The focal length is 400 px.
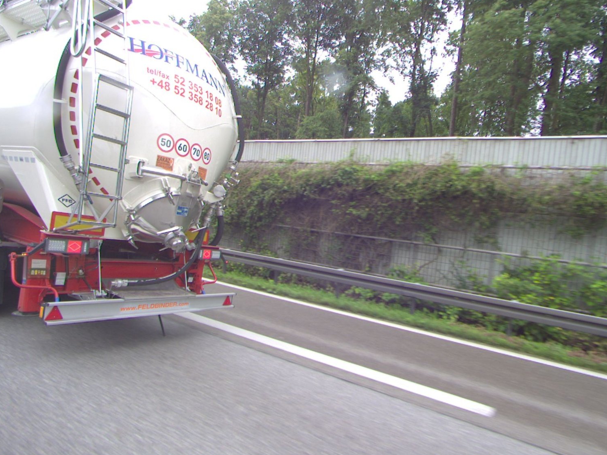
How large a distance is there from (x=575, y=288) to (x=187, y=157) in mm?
8947

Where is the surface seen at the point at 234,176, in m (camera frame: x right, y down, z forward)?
(-0.69, -0.49, 4.10)

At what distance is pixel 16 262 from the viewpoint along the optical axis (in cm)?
444

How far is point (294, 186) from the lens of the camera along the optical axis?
12406 millimetres

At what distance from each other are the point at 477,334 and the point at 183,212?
6032mm

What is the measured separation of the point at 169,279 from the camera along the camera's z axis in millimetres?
4579

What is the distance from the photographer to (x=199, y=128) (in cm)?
394

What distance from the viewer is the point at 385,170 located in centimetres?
1067

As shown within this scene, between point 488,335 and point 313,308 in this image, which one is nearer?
point 488,335

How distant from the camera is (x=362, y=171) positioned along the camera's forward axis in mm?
11145

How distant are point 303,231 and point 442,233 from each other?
425 cm

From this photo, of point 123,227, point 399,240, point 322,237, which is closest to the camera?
point 123,227

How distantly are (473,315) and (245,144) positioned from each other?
24.7ft

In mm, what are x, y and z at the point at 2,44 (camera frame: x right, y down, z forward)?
(-3685, -2156, 5197)

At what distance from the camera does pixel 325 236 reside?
1238 cm

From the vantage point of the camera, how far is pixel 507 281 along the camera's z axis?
28.4 feet

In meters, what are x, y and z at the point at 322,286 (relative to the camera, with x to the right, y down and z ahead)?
(0.59, 1.74, 12.28)

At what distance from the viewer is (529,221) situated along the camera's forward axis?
9081mm

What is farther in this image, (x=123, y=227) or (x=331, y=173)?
(x=331, y=173)

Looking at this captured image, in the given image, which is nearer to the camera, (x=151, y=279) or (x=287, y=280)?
(x=151, y=279)

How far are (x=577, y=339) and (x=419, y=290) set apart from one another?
11.1 ft

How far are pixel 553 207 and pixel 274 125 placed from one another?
24.0ft

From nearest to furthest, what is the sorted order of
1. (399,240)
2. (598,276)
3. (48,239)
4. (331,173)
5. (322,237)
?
(48,239)
(598,276)
(399,240)
(331,173)
(322,237)
